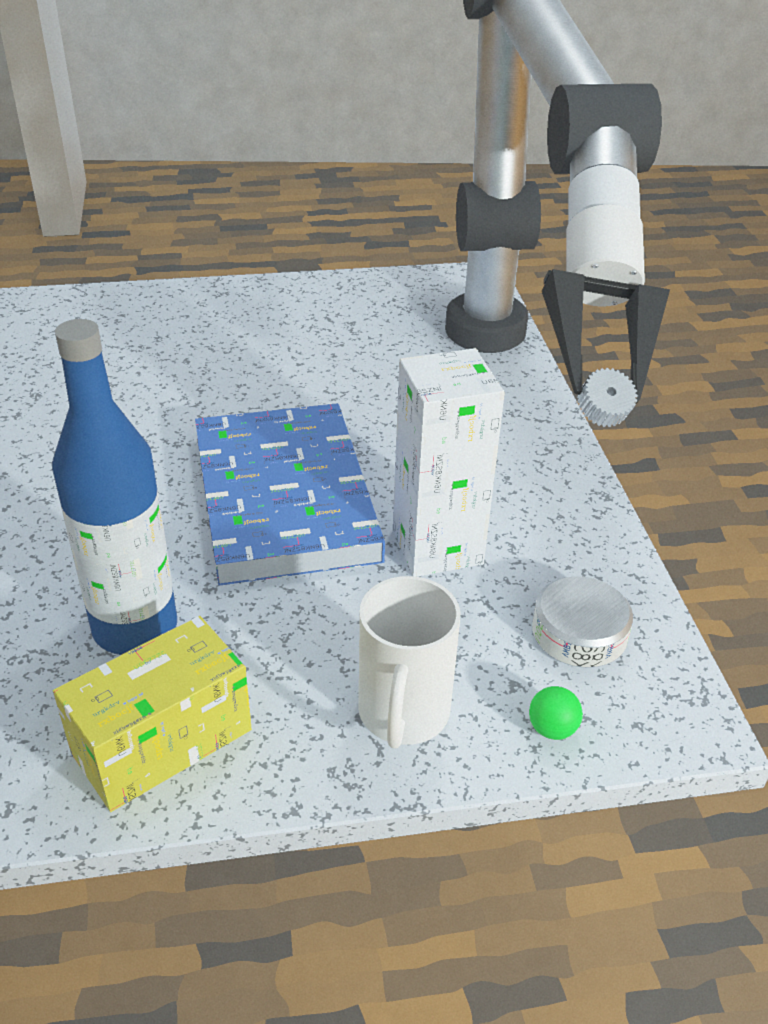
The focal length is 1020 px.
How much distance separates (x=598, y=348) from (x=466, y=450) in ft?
6.487

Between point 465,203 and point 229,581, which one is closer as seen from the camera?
point 229,581

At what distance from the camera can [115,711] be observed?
741 millimetres

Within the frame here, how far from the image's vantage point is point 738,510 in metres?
2.254

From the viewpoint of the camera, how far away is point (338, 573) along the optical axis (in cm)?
96.9

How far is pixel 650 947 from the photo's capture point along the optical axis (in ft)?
4.910

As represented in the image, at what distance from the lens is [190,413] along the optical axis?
115.9 cm

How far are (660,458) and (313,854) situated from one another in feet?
4.203

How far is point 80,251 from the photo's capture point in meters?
3.104

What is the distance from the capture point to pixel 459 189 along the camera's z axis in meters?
1.204

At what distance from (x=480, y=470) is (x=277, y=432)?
0.277 m

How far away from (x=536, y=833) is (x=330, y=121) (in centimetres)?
273.9

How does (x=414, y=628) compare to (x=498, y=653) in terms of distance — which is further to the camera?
(x=498, y=653)

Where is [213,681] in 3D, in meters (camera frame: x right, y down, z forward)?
(-0.128, 0.127, 0.764)

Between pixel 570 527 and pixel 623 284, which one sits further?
pixel 570 527

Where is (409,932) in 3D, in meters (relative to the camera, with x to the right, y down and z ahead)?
(0.038, 0.620, 1.505)

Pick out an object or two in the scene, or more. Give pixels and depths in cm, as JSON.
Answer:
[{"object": "can", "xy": [582, 621], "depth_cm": 88.1}]

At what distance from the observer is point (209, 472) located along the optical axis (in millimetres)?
1035
